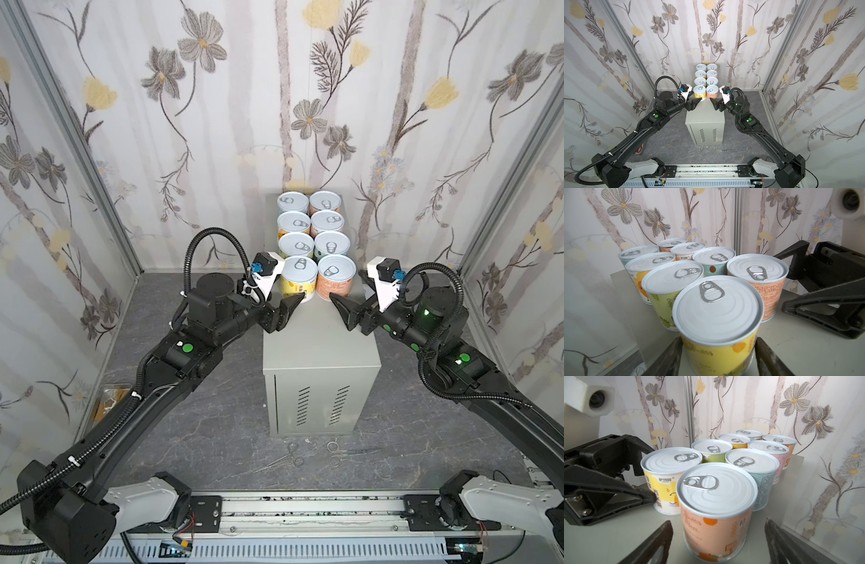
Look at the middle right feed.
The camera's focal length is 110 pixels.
Do you know how far the fingertips are from the yellow-labelled silver-lidded tin near column 717, row 313 in centimeters? Digits only.
=> 3.2
